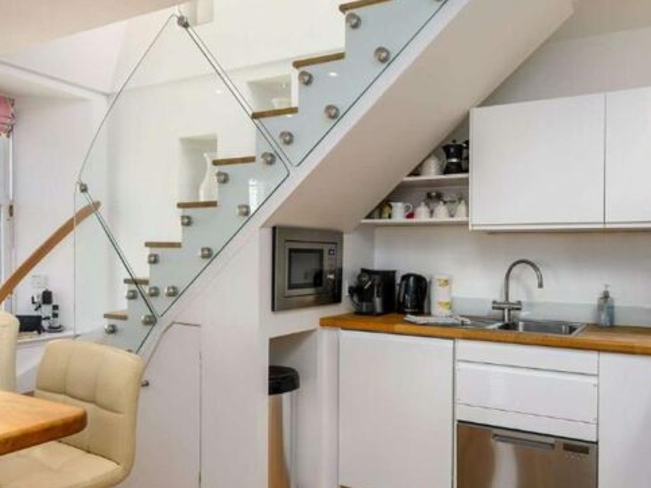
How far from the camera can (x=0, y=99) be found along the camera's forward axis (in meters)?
4.22

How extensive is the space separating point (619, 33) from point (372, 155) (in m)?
1.49

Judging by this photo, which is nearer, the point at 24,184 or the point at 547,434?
the point at 547,434

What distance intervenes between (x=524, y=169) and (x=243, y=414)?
178cm

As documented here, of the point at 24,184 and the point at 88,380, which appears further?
the point at 24,184

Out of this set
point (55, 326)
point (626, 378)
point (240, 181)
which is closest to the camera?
point (626, 378)

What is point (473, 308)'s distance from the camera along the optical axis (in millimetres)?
3126

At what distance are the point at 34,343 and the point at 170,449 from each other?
1.66m

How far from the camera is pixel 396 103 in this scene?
2.38 metres

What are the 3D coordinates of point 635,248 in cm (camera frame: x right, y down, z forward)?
(159, 3, 275)

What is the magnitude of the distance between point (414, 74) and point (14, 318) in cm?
176

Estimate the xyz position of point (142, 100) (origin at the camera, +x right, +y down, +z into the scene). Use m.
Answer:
(-0.91, -0.71, 2.88)

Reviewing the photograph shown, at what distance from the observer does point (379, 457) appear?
2.71 metres

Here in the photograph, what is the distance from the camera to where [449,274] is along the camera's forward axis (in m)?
3.21

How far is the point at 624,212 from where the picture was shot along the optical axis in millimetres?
2455

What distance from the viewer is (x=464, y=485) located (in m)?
2.49

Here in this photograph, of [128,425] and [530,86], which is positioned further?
[530,86]

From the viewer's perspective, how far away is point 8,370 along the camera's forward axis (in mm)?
1923

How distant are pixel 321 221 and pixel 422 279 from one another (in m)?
0.73

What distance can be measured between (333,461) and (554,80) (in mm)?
2372

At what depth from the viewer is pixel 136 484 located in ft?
9.38

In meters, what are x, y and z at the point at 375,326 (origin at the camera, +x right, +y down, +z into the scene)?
(0.25, 0.42, 2.72)

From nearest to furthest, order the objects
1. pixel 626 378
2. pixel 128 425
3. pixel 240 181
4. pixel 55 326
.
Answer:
pixel 128 425 → pixel 626 378 → pixel 240 181 → pixel 55 326
